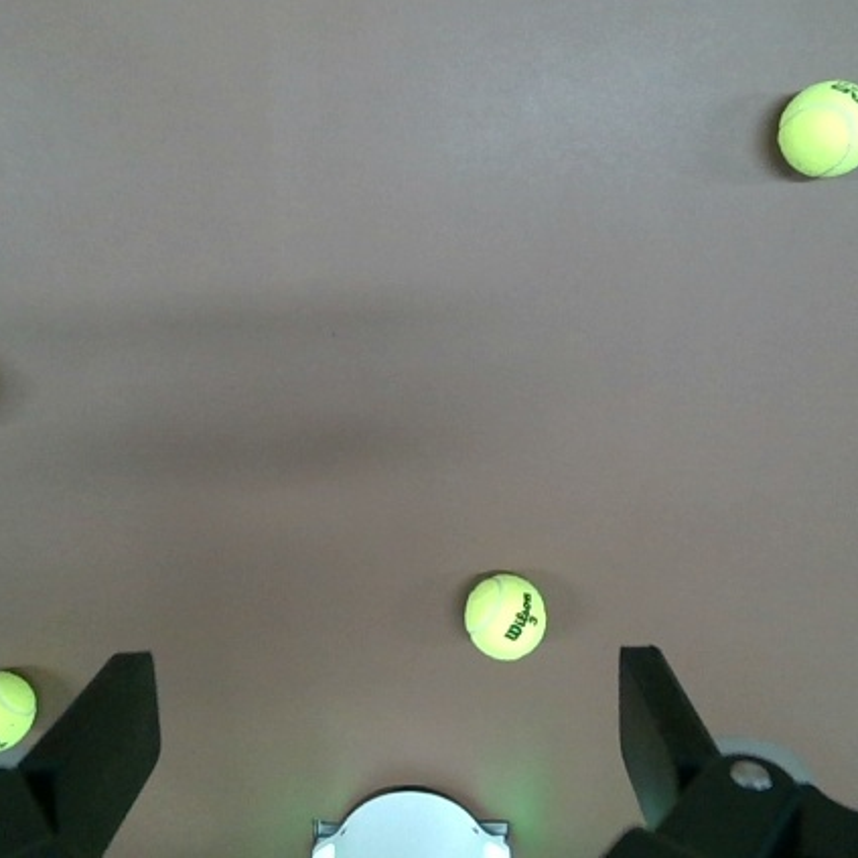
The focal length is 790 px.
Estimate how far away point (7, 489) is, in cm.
68.0
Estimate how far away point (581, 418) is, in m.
0.654
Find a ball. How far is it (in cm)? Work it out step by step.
Location: (830, 126)
Edge pixels: (830, 82), (830, 175)
Size in pixels = 175 - 82 = 93 px
True size ≈ 6.4 cm
Distance = focal length * true size / size in pixels = 790 * 6.4 / 93 = 54.4 cm
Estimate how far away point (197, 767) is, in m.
0.743
